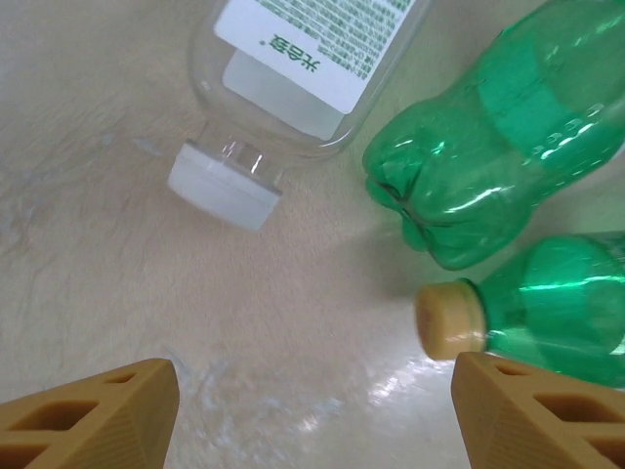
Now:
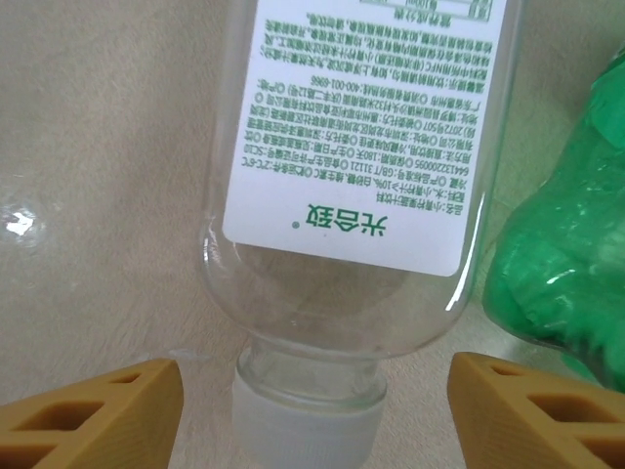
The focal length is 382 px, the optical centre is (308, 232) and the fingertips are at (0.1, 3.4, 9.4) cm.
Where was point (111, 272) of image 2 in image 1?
[109, 61]
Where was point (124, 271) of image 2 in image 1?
[119, 65]
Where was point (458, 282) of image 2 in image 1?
[349, 121]
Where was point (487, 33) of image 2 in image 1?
out of view
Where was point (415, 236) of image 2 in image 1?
[332, 81]
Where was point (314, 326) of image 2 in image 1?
[252, 114]
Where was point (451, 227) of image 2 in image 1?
[356, 85]
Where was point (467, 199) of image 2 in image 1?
[371, 72]
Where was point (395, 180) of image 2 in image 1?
[333, 43]
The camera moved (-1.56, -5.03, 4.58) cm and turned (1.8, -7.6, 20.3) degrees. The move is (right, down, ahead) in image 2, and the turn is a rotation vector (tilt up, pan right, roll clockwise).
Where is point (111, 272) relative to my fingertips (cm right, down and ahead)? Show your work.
In image 1: (109, 61)
Lens distortion: small
Corrected for the turn = (109, 61) rotated by (-1.8, 7.6, -20.3) degrees = (130, 150)
Parallax in y = 150 - 272 = -122 px
Pixels from centre = 150 - 232 = -82 px
Depth = (focal length · move down - pixels from centre · move ahead) / parallax = (382 · (-5.03) - (-82) · 4.58) / (-122) = (-1921.46 - (-375.56)) / (-122) = -1545.9 / (-122) = 12.7 cm
Right of the camera = (x - centre x) · depth / focal length = (111 - 308) · 12.7 / 382 = -6.5 cm
Down from the camera = (y - centre y) · depth / focal length = (272 - 232) · 12.7 / 382 = 1.3 cm
From the fingertips = (right, down, depth) - fingertips = (-6.5, 1.3, 12.7) - (0.1, 3.4, 9.4) = (-6.6, -2.1, 3.3) cm
Between the fingers? no
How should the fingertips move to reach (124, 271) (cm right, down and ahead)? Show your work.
In image 1: (119, 65)
Lens distortion: small
Corrected for the turn = (119, 65) rotated by (-1.8, 7.6, -20.3) degrees = (139, 150)
Parallax in y = 150 - 271 = -121 px
Pixels from centre = 150 - 232 = -82 px
Depth = (focal length · move down - pixels from centre · move ahead) / parallax = (382 · (-5.03) - (-82) · 4.58) / (-121) = (-1921.46 - (-375.56)) / (-121) = -1545.9 / (-121) = 12.8 cm
Right of the camera = (x - centre x) · depth / focal length = (124 - 308) · 12.8 / 382 = -6.2 cm
Down from the camera = (y - centre y) · depth / focal length = (271 - 232) · 12.8 / 382 = 1.3 cm
From the fingertips = (right, down, depth) - fingertips = (-6.2, 1.3, 12.8) - (0.1, 3.4, 9.4) = (-6.3, -2.1, 3.4) cm
Between the fingers? no
